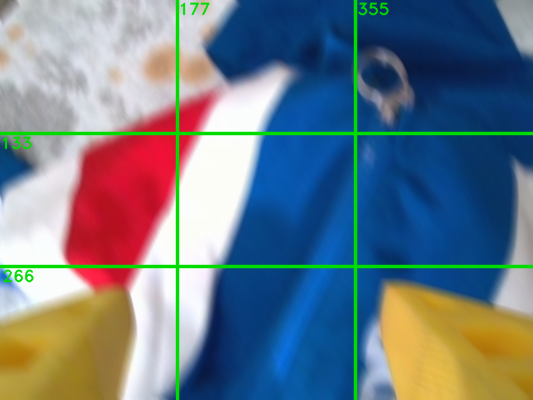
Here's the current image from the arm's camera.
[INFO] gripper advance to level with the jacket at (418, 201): 0.074 m
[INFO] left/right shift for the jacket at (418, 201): 0.068 m to the right
